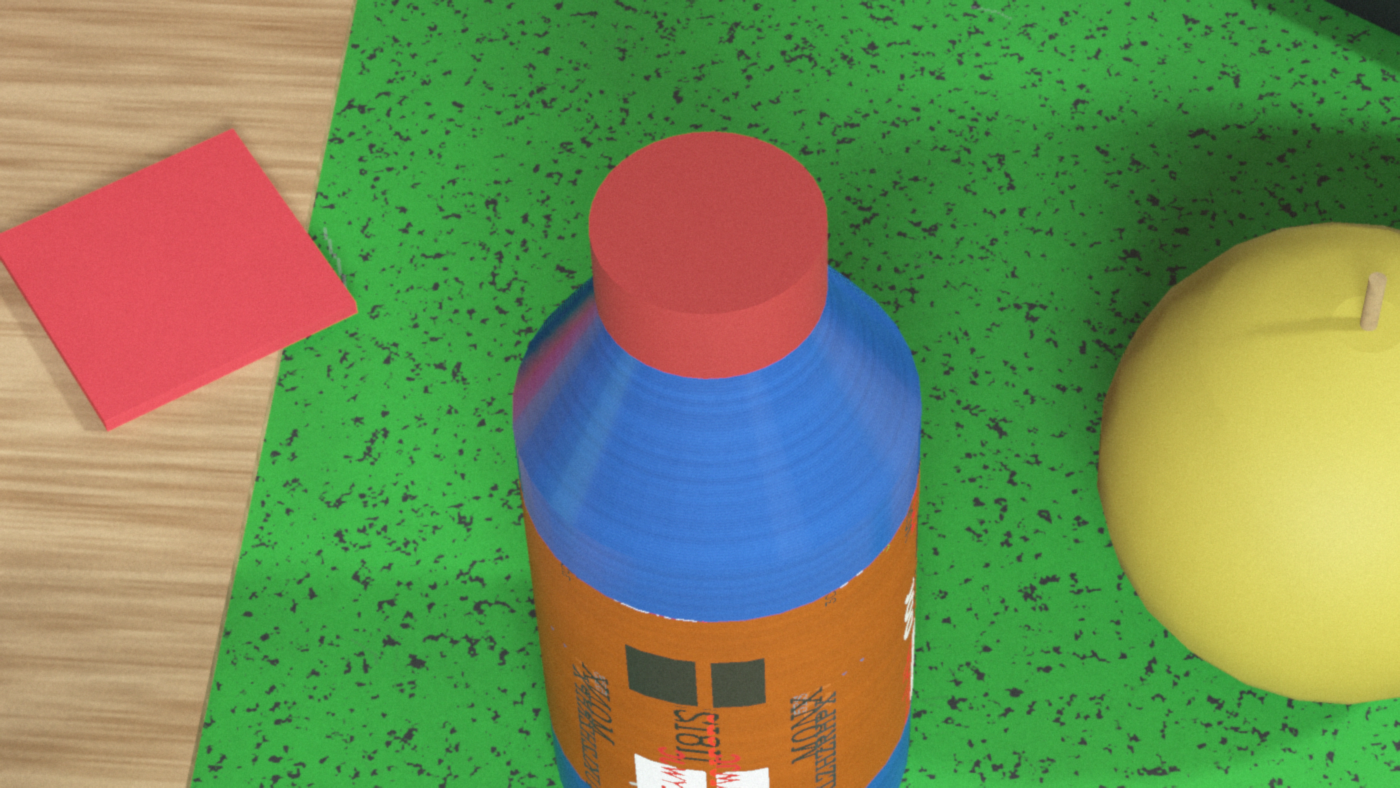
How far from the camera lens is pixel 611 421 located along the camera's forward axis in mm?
428

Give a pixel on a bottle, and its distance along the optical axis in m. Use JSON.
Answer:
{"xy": [721, 488], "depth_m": 0.426}

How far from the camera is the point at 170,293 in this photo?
0.564m

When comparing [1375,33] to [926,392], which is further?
[1375,33]

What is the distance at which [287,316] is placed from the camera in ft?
1.838

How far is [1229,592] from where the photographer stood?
1.566 feet

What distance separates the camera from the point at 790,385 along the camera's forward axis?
0.424m

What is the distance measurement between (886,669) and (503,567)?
0.284ft

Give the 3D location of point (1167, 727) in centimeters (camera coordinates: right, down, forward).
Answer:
(7.2, 5.1, 51.3)

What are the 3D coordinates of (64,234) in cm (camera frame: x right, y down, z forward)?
(-10.9, -2.7, 57.3)

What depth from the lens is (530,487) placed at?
0.443m

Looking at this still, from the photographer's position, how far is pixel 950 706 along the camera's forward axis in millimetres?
516

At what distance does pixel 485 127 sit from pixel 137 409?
85 mm

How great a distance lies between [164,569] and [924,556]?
0.400 feet

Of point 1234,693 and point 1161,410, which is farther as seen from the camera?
point 1234,693

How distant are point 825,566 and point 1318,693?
0.094 m

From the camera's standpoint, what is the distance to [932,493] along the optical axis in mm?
541
